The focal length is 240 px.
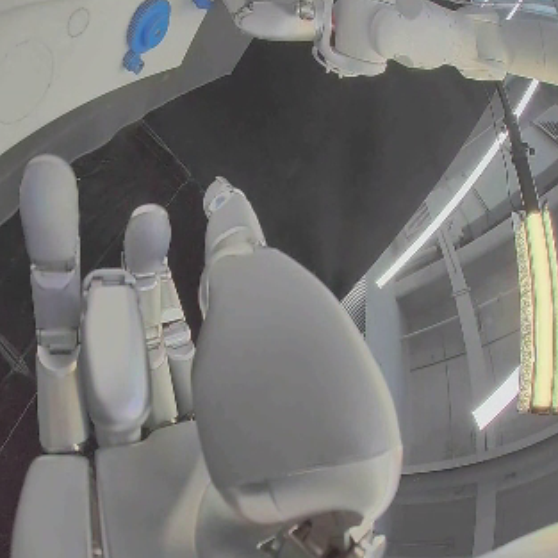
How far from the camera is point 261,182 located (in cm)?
102.9

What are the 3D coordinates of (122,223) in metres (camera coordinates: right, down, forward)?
(-0.507, -0.149, 0.662)

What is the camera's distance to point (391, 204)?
1206mm

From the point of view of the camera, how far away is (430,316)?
255.1 centimetres

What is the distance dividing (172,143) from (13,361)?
84.6cm

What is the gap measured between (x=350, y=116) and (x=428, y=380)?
228.1 centimetres

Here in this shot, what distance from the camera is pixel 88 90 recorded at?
16.9cm

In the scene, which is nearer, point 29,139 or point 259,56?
point 29,139

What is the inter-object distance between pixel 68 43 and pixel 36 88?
41 mm

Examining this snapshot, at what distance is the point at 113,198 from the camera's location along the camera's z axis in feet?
2.119

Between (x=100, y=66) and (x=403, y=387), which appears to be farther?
(x=403, y=387)

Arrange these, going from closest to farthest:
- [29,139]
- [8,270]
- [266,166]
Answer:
[29,139]
[8,270]
[266,166]

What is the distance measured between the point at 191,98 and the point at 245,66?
233 mm

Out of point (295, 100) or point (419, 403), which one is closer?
point (295, 100)

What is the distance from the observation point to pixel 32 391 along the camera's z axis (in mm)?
386

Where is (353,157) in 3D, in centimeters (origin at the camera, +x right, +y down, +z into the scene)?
(36.1, -44.0, 105.6)

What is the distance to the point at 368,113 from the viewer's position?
0.968 metres

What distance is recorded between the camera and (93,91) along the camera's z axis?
18.0 cm

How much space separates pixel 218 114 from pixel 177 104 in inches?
6.61

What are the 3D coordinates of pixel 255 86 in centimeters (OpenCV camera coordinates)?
(-6.3, -60.4, 82.9)

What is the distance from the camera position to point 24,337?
0.388 m

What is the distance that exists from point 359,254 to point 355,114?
58.5 centimetres

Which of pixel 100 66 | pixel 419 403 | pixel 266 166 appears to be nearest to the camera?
pixel 100 66
